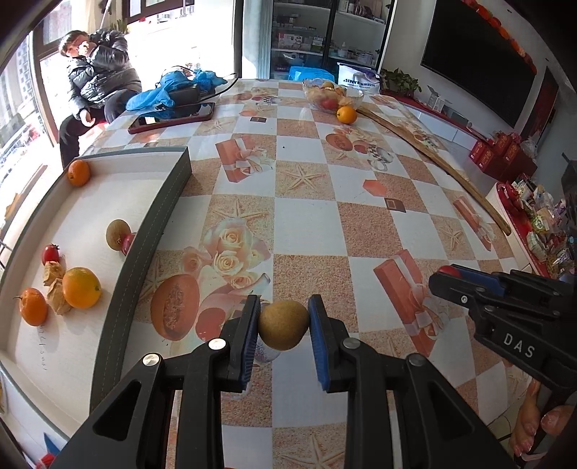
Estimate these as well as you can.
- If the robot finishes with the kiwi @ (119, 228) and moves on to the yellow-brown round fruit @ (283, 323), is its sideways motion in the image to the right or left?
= right
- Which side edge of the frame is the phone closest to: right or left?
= left
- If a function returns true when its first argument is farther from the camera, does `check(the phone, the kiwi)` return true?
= yes
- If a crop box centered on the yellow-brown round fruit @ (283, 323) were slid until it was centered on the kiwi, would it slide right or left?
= left
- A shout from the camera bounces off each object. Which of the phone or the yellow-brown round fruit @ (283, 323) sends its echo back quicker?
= the yellow-brown round fruit
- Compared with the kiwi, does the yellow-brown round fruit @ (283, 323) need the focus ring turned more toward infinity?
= no
